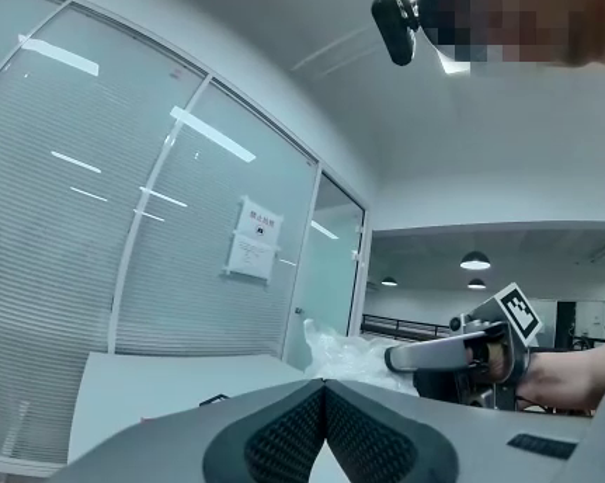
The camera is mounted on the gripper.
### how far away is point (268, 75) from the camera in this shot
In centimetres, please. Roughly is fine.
152

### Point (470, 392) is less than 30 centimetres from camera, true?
yes

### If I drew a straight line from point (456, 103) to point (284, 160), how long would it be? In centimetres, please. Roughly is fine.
215

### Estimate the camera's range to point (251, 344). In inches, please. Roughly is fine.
51

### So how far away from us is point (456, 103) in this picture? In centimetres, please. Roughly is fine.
189

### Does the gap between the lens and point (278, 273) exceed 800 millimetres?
yes

